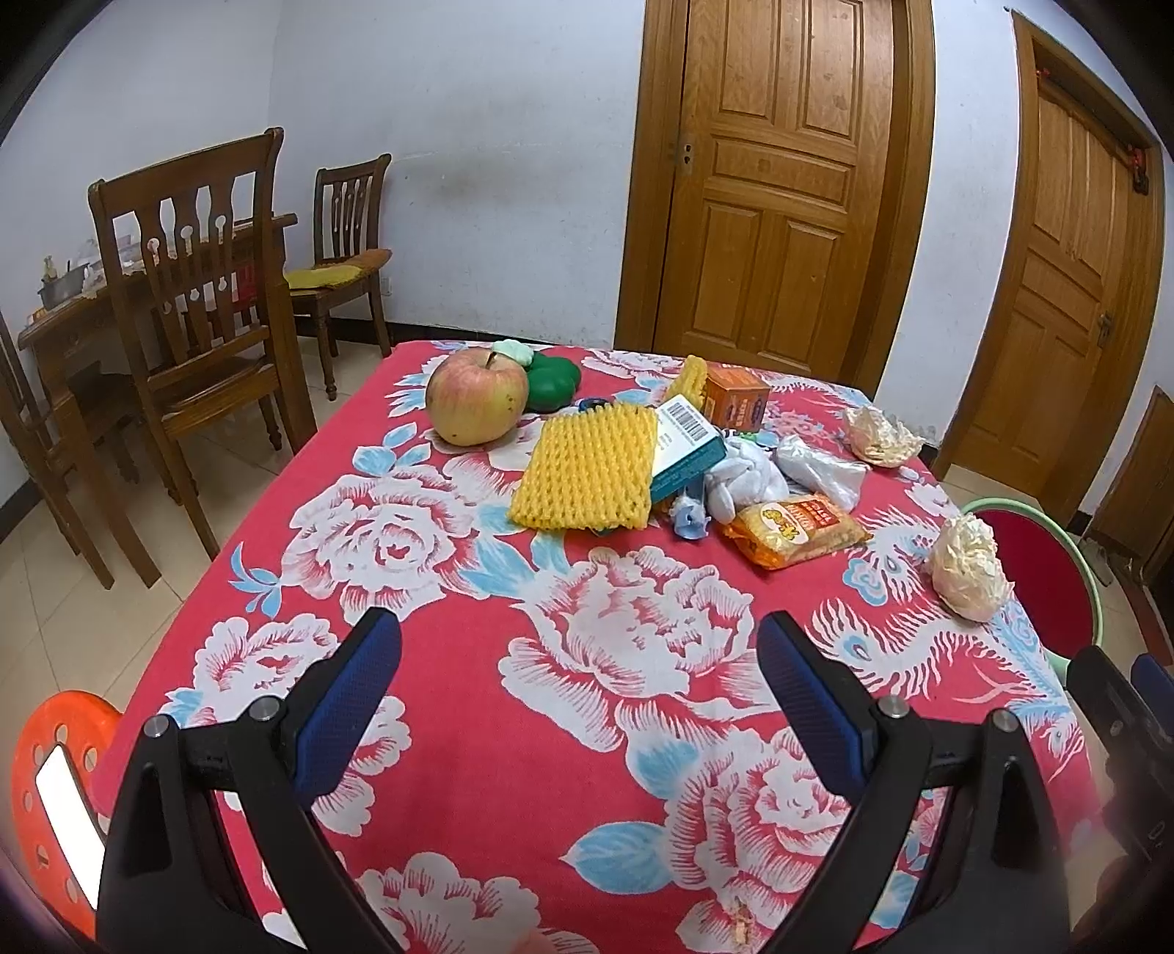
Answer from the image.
Can you work out the 3D position of the apple relative to the camera? Please use x right, y down, z forward and give the numbers in mm.

(-70, -59, 287)

Output the position of the green toy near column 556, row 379 relative to the camera: x, y, z in mm, axes x right, y down, z forward.

(-21, -90, 373)

